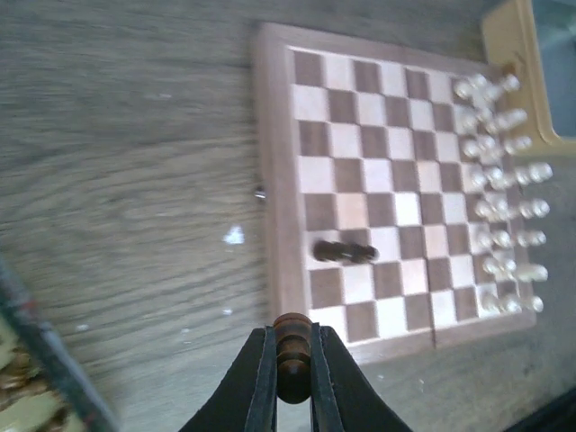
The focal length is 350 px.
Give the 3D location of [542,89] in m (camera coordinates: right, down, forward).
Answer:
(0.267, -0.138, 0.372)

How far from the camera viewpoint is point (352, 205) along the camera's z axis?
0.301 m

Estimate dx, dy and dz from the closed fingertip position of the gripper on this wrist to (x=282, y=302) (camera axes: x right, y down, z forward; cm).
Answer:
(-0.8, 2.9, 17.3)

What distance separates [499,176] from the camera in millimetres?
362

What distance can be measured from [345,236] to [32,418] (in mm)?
244

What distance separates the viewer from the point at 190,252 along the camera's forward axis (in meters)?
0.270

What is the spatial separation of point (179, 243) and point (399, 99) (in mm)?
239

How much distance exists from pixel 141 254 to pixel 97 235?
0.032 metres

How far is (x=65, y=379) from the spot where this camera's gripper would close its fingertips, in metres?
0.174

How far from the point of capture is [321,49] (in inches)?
12.09

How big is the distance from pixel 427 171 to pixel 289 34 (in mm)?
176

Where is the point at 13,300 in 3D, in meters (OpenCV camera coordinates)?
(-0.162, 0.047, 0.203)

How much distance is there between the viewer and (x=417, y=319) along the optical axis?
31.3 centimetres

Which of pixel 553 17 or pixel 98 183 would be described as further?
pixel 553 17

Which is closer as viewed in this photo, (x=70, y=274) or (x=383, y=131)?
(x=70, y=274)

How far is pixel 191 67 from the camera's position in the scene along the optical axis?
287 millimetres

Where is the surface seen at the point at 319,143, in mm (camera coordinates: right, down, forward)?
(24, -63, 296)

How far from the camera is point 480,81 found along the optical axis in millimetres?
376

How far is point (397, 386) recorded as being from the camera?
327mm

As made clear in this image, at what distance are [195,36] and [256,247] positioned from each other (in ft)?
0.599

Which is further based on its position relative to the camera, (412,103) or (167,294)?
(412,103)

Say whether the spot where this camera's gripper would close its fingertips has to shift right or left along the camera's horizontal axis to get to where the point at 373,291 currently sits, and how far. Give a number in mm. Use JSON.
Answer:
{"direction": "right", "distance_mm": 69}

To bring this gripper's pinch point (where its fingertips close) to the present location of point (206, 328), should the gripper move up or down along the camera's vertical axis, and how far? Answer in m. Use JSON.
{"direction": "down", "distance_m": 0.049}

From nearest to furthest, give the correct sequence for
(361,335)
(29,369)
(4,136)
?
1. (29,369)
2. (4,136)
3. (361,335)

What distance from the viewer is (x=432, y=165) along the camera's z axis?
34.0cm

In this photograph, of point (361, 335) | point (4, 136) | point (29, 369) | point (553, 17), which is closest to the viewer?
point (29, 369)

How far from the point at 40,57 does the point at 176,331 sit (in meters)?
0.219
